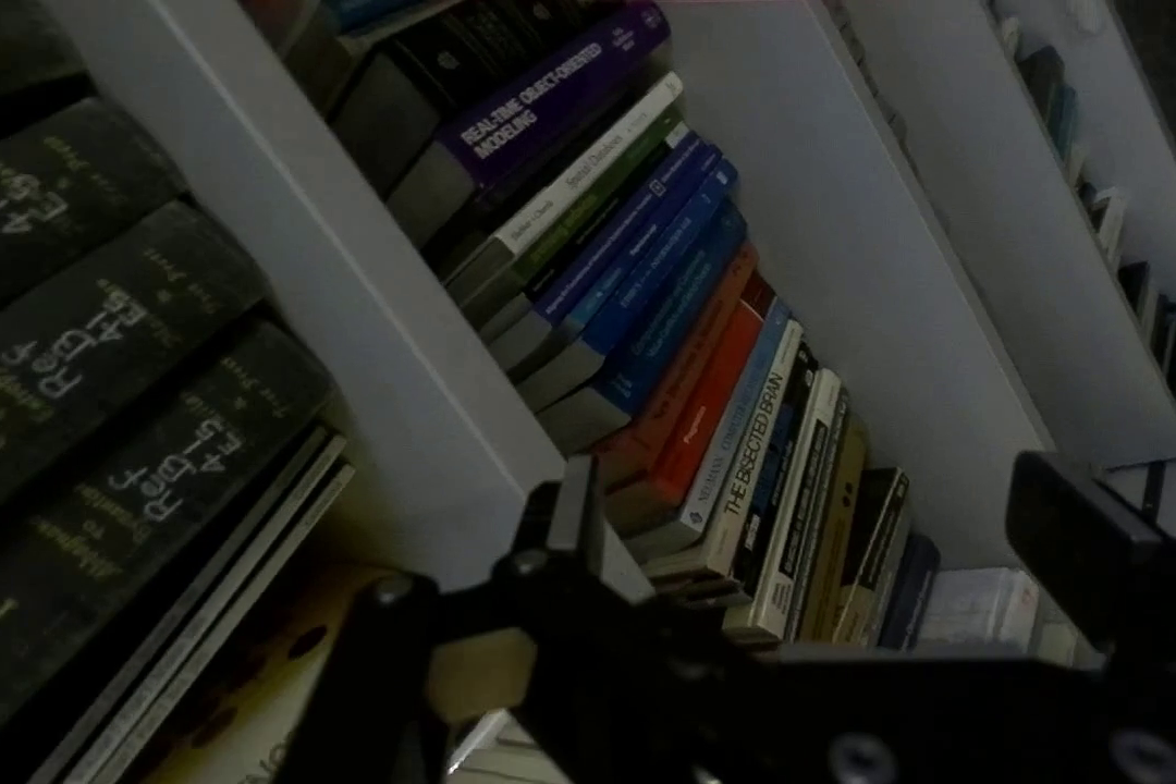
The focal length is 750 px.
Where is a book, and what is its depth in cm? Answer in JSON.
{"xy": [119, 317], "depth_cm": 25.1}
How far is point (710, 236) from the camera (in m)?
0.583
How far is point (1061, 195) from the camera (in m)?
0.798
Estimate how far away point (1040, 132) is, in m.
0.780
